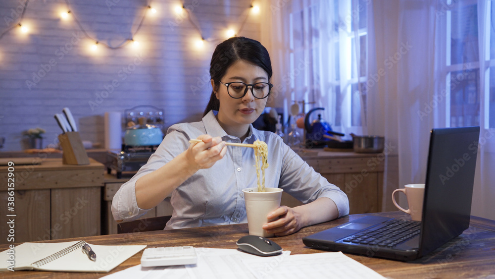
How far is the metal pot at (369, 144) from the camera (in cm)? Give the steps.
Opposite edges: (353, 143), (384, 145)
Actual size ≈ 20.8 cm
Size in pixels = √((384 − 353)² + (145 − 143)²) = 31 px
Focal length ≈ 390 px
Distance = focal length × actual size / size in pixels = 390 × 20.8 / 31 = 261.7 cm
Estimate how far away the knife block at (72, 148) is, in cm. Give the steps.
Opposite edges: (71, 131), (77, 165)
Actual size ≈ 20.5 cm
Size in pixels = √((77 − 71)² + (165 − 131)²) = 35 px
Distance = focal length × actual size / size in pixels = 390 × 20.5 / 35 = 228.4 cm
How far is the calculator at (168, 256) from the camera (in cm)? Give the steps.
Opposite edges: (140, 258), (196, 255)
Actual size ≈ 11.6 cm
Size in pixels = √((196 − 140)² + (258 − 255)²) = 56 px
Distance = focal length × actual size / size in pixels = 390 × 11.6 / 56 = 80.8 cm
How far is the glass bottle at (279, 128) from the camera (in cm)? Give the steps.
Opposite edges: (278, 115), (283, 141)
Actual size ≈ 21.8 cm
Size in pixels = √((283 − 278)² + (141 − 115)²) = 26 px
Distance = focal length × actual size / size in pixels = 390 × 21.8 / 26 = 327.0 cm
